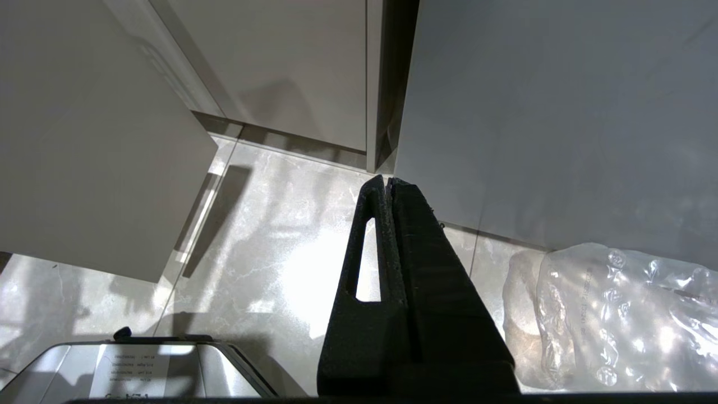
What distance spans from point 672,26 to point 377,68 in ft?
1.083

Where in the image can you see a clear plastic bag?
(606,314)

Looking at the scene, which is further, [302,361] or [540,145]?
[302,361]

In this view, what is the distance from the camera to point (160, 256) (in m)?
0.672

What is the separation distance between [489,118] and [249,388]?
47.0cm

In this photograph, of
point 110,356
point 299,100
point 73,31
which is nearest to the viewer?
point 73,31

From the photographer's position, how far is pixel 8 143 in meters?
0.369

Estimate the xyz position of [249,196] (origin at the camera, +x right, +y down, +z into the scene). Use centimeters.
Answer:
(-25.9, -1.4, 83.7)

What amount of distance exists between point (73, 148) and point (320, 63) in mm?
333

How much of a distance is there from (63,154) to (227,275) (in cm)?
42.3

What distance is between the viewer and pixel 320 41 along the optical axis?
1.559 feet

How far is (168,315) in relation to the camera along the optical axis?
761mm

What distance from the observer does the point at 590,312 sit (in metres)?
0.623

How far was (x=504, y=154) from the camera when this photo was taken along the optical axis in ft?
1.489

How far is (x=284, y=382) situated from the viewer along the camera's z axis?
28.46 inches

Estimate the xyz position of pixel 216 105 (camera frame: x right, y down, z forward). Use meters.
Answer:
(-0.299, -0.197, 0.740)

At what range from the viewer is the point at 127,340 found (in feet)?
1.702

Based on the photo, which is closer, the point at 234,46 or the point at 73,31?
the point at 73,31
